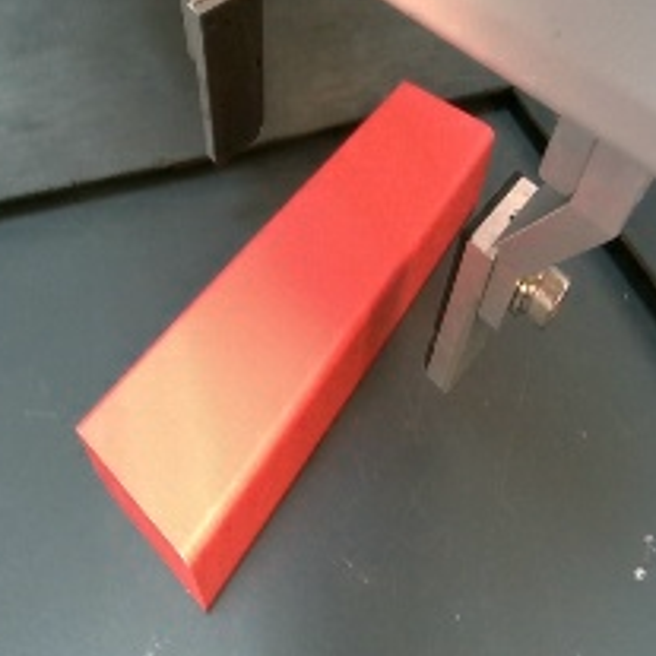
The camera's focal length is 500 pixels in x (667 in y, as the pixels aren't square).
I want to know how far the surface at (118, 39) is from the surface at (565, 651). Use inches. Roughly is fine.

About 8 inches apart.

i need the depth for the surface at (366, 11)
Use inches. Roughly is fine.

About 8 inches.

closer to camera: the surface at (118, 39) or the surface at (179, 581)?

The surface at (179, 581) is closer to the camera.

